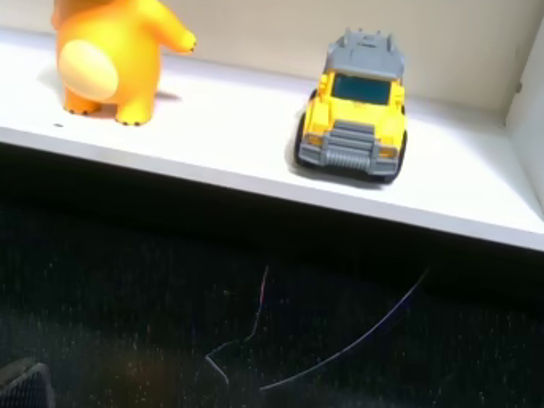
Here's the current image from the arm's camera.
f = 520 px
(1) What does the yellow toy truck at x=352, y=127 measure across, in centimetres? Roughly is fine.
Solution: 5 centimeters
